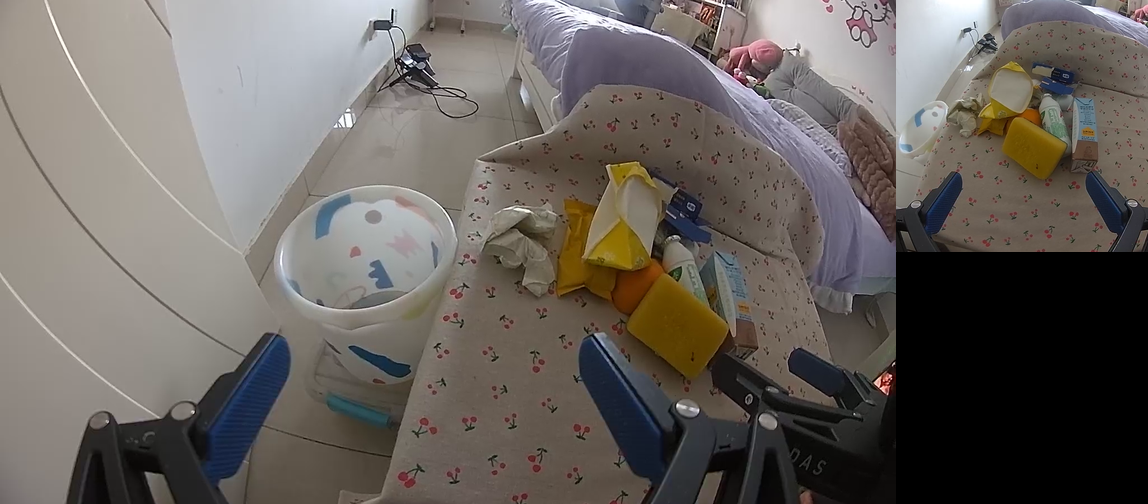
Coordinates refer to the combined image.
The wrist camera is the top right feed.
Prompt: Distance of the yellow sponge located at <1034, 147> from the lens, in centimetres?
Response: I'd say 19.6 cm.

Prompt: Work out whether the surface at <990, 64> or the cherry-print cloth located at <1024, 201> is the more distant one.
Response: the surface at <990, 64>

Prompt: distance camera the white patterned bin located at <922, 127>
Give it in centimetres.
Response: Depth: 40.7 cm.

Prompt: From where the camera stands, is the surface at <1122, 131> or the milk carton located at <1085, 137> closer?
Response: The closer one is the milk carton located at <1085, 137>.

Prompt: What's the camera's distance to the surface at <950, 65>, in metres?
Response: About 0.969 m from the camera.

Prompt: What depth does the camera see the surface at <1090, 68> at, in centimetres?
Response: 29.8 cm from the camera.

